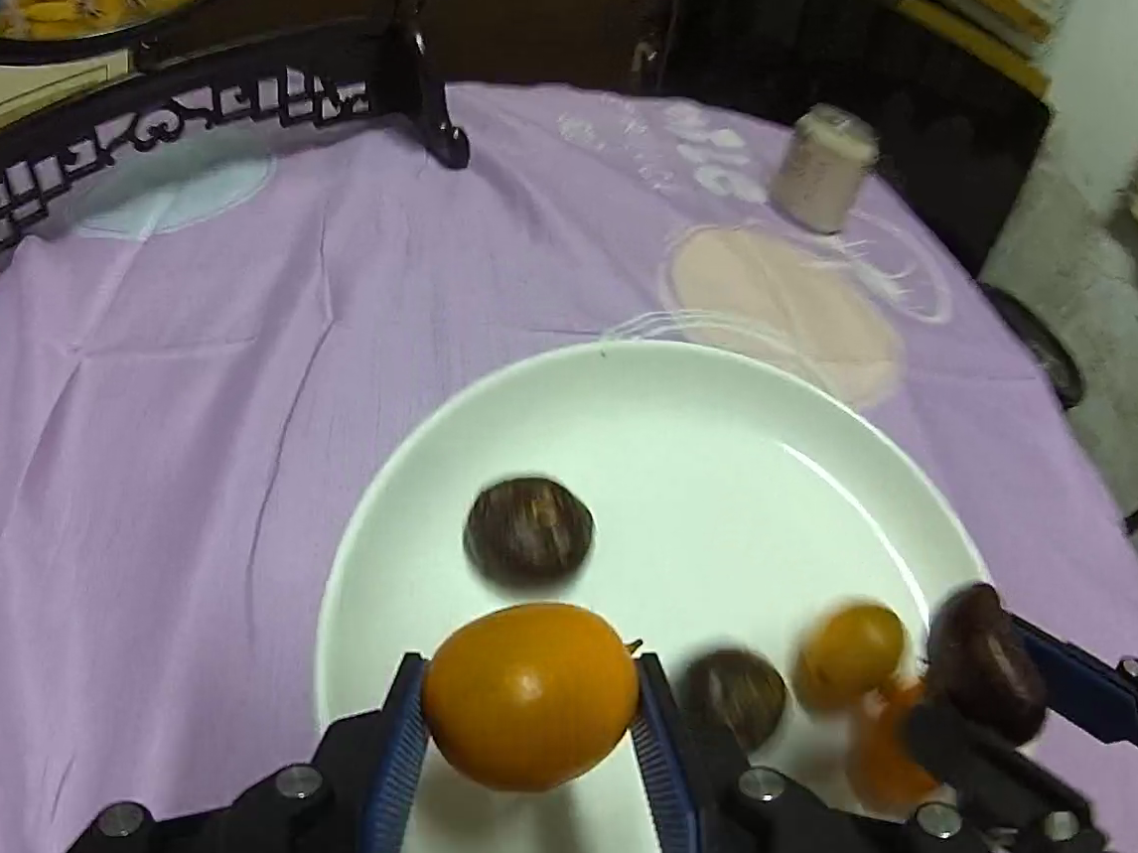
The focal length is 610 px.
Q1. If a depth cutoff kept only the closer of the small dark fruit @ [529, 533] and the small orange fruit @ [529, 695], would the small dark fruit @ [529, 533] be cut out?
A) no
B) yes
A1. B

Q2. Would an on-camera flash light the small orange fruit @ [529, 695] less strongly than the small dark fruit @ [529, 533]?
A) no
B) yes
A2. A

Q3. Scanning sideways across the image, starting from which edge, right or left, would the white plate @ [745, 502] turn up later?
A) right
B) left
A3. B

